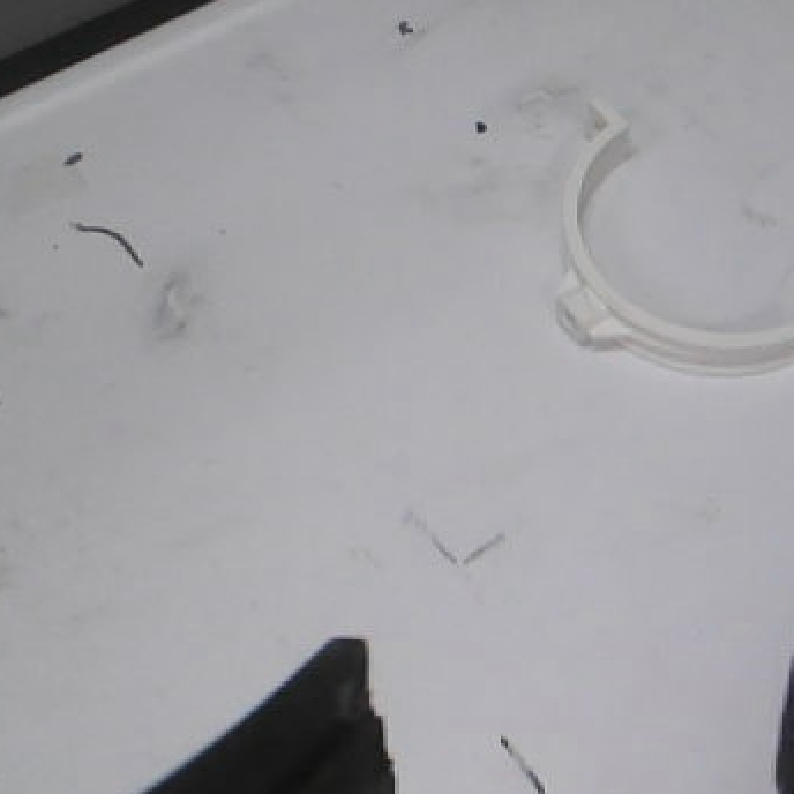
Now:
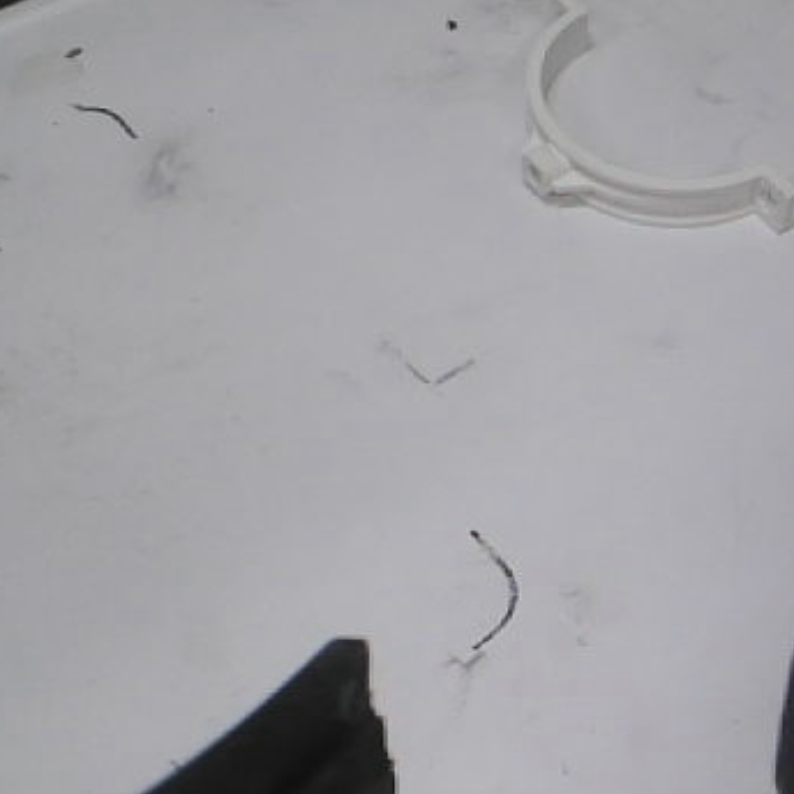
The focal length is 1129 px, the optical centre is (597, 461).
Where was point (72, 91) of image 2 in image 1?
[72, 206]
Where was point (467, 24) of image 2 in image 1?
[497, 126]
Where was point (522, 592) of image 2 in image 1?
out of view
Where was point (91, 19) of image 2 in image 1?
[93, 116]
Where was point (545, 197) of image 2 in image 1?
[581, 341]
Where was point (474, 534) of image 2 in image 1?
[503, 742]
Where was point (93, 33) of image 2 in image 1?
[92, 133]
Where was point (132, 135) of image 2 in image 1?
[138, 261]
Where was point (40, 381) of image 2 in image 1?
[44, 561]
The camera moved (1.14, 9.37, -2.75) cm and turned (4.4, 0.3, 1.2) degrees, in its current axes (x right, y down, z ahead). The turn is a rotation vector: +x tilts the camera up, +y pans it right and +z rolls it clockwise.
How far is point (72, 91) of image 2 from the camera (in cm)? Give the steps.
Same point in image 1: (72, 206)
Lens distortion: small
Corrected for the turn = (72, 206) rotated by (-4.4, -0.3, -1.2) degrees = (68, 306)
Shift in y = 306 - 91 = 215 px
Pixels from centre = 306 - 461 = -155 px
Depth = (focal length × move down - pixels from centre × move ahead) / shift = (1129 × 9.37 - (-155) × (-2.75)) / 215 = (10578.73 - 426.25) / 215 = 10152.48 / 215 = 47.2 cm
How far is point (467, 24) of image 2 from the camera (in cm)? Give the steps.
Same point in image 1: (497, 126)
Lens distortion: small
Corrected for the turn = (497, 126) rotated by (-4.4, -0.3, -1.2) degrees = (487, 220)
Shift in y = 220 - 24 = 196 px
Pixels from centre = 220 - 461 = -241 px
Depth = (focal length × move down - pixels from centre × move ahead) / shift = (1129 × 9.37 - (-241) × (-2.75)) / 196 = (10578.73 - 662.75) / 196 = 9915.98 / 196 = 50.6 cm
